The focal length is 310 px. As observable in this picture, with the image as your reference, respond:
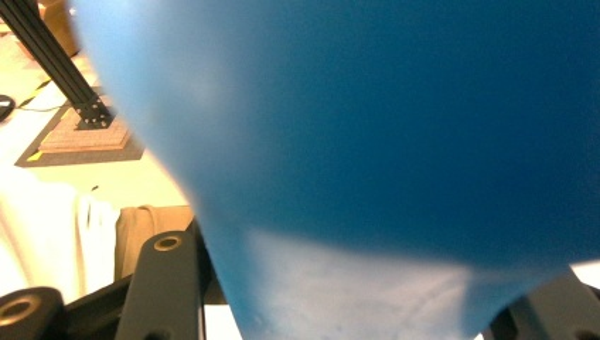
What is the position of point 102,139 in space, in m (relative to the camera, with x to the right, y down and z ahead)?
(-0.935, -0.142, 1.451)

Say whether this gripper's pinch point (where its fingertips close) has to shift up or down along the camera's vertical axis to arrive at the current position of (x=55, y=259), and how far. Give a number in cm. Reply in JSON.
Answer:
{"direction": "down", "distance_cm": 8.9}

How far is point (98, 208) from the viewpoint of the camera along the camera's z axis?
1.305 ft

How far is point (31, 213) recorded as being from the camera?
0.34 meters

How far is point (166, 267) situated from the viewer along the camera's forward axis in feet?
0.22

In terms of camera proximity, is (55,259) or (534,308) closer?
(534,308)

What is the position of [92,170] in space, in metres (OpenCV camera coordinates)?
(-0.891, 0.005, 1.315)

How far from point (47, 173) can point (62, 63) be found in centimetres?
49.1

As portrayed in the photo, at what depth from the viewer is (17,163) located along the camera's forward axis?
1.40 meters

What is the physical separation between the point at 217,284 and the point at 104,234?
1.215ft

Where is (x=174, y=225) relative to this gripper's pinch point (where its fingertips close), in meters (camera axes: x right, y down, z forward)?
(-0.169, 0.066, 0.281)

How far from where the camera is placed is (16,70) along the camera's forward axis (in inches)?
80.85

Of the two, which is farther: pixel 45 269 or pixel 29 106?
pixel 29 106

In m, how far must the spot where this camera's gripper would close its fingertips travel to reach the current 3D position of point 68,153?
1.69

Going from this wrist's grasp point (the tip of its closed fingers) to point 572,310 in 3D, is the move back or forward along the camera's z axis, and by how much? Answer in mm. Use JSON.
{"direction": "back", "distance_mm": 58}

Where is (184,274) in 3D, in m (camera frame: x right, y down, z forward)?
(-0.025, 0.022, 0.066)

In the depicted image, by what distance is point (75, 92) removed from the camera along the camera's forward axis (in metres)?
1.44

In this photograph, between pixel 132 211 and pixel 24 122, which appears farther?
pixel 24 122

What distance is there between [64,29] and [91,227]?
87.54 inches

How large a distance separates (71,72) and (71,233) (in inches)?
54.67

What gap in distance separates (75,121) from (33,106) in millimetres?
386

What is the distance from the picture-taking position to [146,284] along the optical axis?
0.06 meters

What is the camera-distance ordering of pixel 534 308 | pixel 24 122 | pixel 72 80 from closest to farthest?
pixel 534 308, pixel 72 80, pixel 24 122

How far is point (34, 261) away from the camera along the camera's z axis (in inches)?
12.08

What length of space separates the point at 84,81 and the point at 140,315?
5.837 ft

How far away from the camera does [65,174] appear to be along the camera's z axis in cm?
131.4

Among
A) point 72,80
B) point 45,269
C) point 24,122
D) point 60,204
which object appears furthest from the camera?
point 24,122
